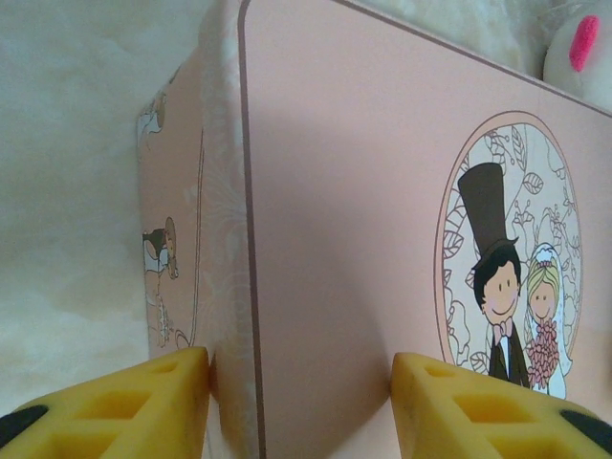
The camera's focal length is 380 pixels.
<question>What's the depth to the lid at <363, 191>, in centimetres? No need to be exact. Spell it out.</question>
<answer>nine centimetres</answer>
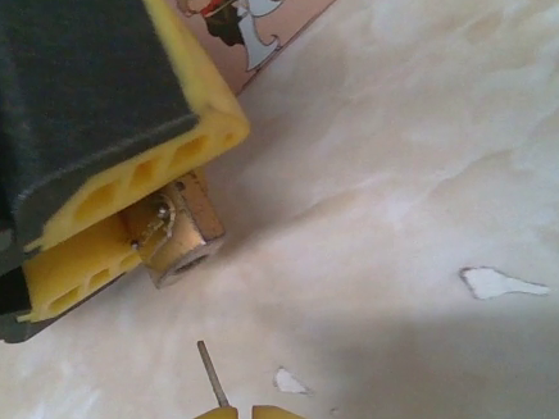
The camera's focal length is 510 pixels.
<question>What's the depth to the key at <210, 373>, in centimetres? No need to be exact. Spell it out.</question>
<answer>thirteen centimetres</answer>
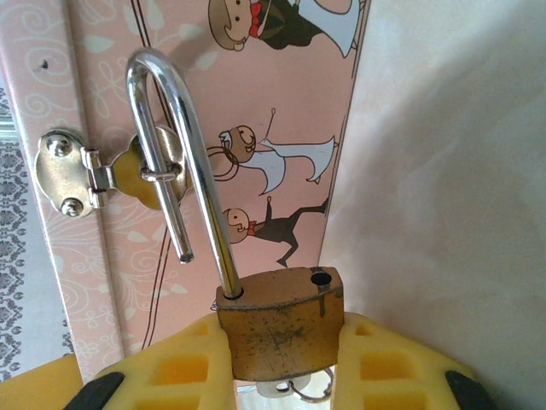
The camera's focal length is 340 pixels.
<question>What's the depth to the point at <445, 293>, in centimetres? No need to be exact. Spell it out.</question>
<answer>seven centimetres</answer>
